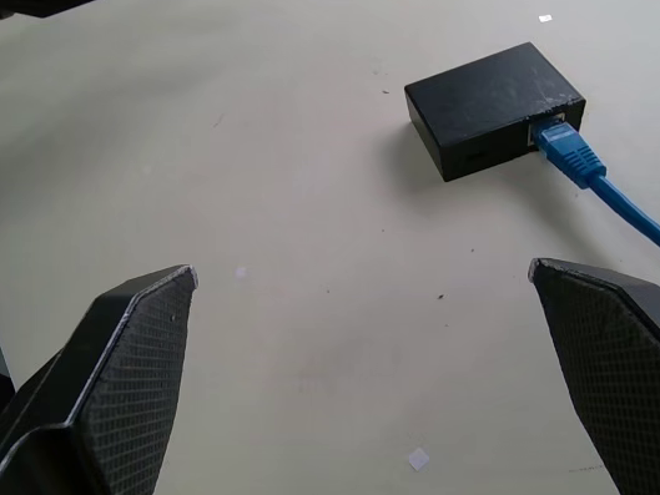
(1) How far does the camera sit from pixel (639, 289) in centimetres? Roughly is fine.
Solution: 7
(2) I'd like the distance from the camera to pixel (369, 200). In centimetres, please. Roughly is fine.
Solution: 20
(3) Depth check: which is nearer the camera, pixel (393, 348) or pixel (89, 374)?
Solution: pixel (89, 374)
(4) Looking at this photo, what's the depth of pixel (338, 206) in centimetres? Roughly is fine.
Solution: 21
